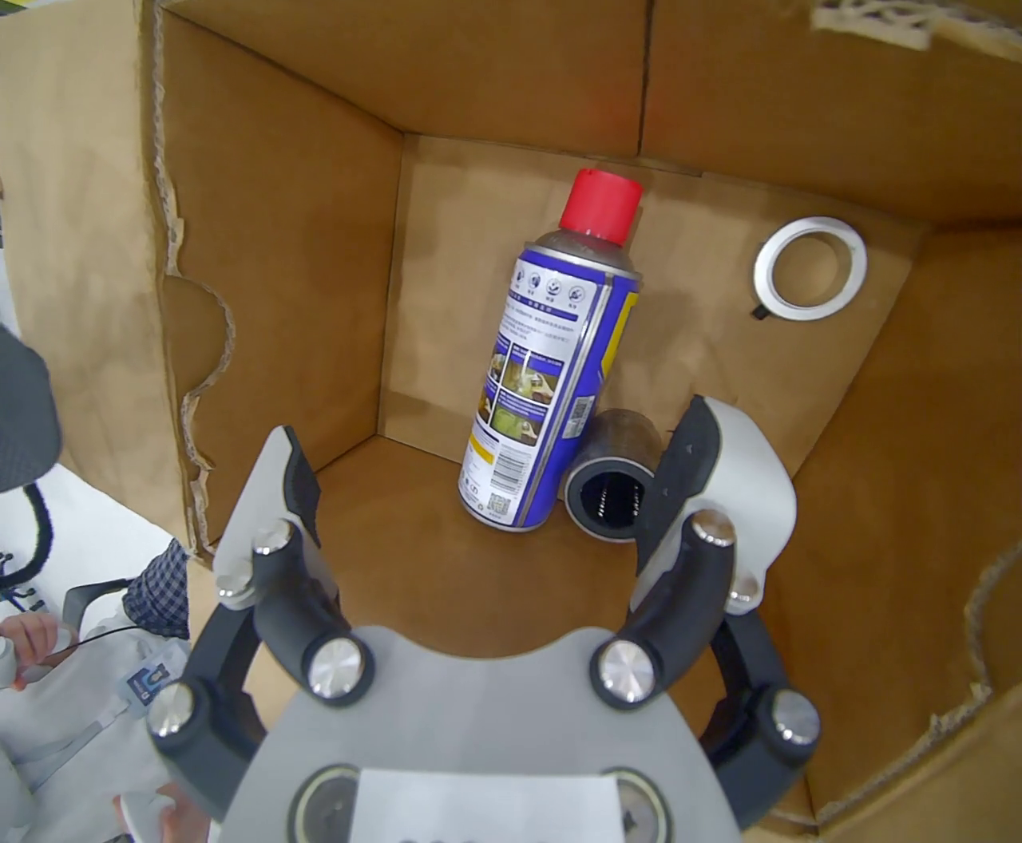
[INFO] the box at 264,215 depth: 16.1 cm
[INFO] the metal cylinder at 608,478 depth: 20.7 cm
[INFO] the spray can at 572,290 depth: 16.9 cm
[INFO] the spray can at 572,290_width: 5.9 cm
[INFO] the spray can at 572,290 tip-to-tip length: 19.2 cm
